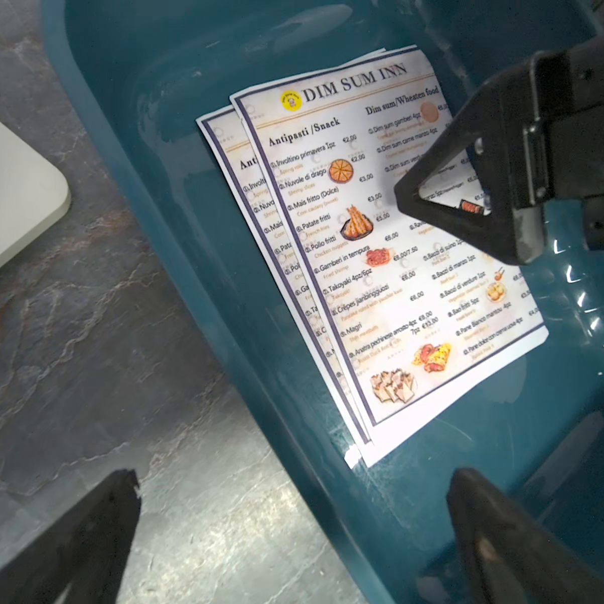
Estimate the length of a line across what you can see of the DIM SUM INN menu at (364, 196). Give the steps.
Real size ~ 21.1 cm
Endpoints: (305, 74), (461, 396)
Apparent size = sqrt((461 - 305)**2 + (396 - 74)**2) = 358 px
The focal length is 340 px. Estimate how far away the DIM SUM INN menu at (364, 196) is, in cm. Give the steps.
Distance from the camera = focal length * real size / apparent size = 340 * 21.1 / 358 = 20.0 cm
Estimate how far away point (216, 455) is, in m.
0.18
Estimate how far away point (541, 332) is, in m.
0.23
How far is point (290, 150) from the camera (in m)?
0.20
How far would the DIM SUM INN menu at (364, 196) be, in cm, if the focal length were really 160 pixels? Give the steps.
Distance from the camera = focal length * real size / apparent size = 160 * 21.1 / 358 = 9.4 cm
